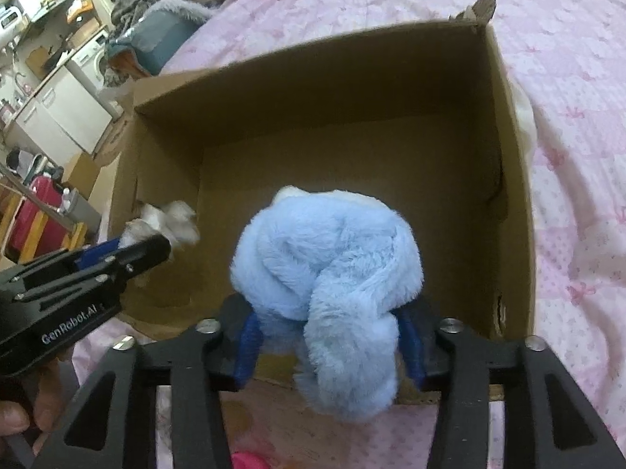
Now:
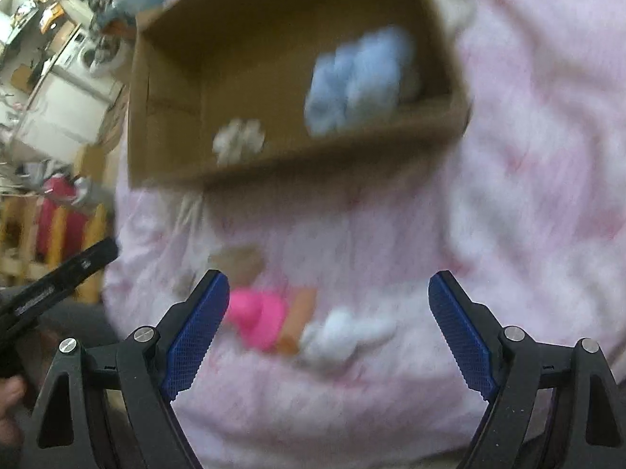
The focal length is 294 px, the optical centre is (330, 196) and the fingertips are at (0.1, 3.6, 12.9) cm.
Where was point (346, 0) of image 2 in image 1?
[389, 126]
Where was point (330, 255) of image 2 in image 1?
[321, 439]
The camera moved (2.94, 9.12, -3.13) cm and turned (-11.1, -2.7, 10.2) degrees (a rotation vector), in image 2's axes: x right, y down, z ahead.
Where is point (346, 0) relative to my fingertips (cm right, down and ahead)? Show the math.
In image 1: (389, 126)
Lens distortion: too large to triangulate
Depth ≈ 24.3 cm
Right of the camera ≈ 1.6 cm
Down from the camera ≈ -19.5 cm
Offset = (right, down, depth) − fingertips = (1.6, -19.5, 24.3) − (0.1, 3.6, 12.9) = (1.5, -23.1, 11.4) cm
Is that point where the fingertips would close? no
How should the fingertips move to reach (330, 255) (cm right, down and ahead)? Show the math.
In image 1: (321, 439)
Lens distortion: too large to triangulate
Depth ≈ 21.4 cm
Right of the camera = (x − centre x) × depth / focal length = (330 − 330) × 21.4 / 294 = 0.0 cm
Down from the camera = (y − centre y) × depth / focal length = (255 − 196) × 21.4 / 294 = 4.3 cm
Offset = (right, down, depth) − fingertips = (0.0, 4.3, 21.4) − (0.1, 3.6, 12.9) = (-0.1, 0.7, 8.5) cm
Is that point where the fingertips would close? no
